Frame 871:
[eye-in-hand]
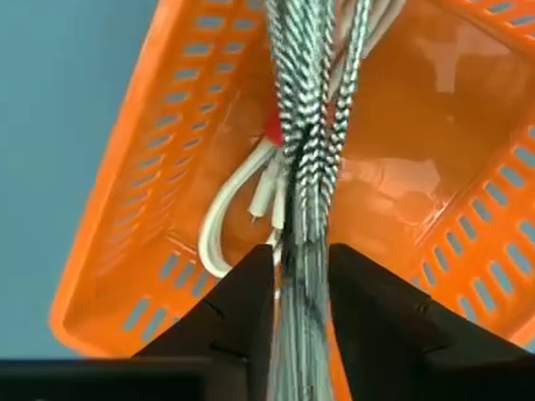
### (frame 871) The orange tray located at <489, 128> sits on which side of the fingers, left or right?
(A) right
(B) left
A

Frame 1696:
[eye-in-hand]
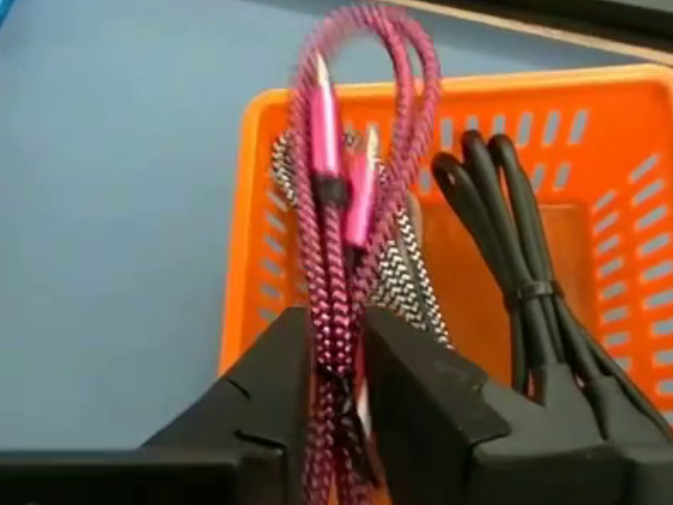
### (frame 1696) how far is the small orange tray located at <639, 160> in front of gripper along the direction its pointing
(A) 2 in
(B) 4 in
A

